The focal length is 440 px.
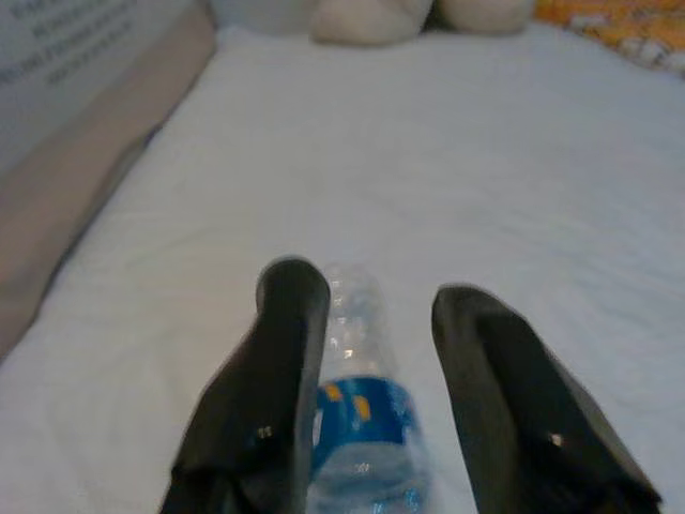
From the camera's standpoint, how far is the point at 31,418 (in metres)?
0.249

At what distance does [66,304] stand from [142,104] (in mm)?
335

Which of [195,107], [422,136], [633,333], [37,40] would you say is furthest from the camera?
[195,107]

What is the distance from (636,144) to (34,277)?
2.046 ft

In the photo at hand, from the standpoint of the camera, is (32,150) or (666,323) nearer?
(666,323)

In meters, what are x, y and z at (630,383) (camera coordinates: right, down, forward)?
(0.171, 0.075, 0.259)

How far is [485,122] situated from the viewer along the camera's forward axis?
1.844ft

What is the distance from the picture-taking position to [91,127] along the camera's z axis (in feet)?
1.510

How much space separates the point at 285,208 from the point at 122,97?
285 mm

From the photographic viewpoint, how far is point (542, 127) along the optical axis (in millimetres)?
546

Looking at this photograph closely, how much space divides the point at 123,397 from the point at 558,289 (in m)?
0.304

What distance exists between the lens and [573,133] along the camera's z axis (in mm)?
534

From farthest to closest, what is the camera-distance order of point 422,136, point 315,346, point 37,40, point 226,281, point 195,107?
1. point 195,107
2. point 422,136
3. point 37,40
4. point 226,281
5. point 315,346

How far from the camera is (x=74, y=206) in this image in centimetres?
38.8

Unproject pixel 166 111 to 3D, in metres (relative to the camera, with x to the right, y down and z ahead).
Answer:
(-0.245, -0.201, 0.590)

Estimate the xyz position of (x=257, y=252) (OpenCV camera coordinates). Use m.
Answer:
(-0.075, -0.006, 0.366)

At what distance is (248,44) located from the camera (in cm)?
90.1

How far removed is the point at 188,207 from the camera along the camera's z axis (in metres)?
0.426

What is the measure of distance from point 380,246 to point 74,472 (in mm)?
253

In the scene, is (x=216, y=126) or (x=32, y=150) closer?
(x=32, y=150)

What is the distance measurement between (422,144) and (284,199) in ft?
0.636

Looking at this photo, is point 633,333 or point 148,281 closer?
point 633,333

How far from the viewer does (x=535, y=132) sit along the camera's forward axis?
0.538m
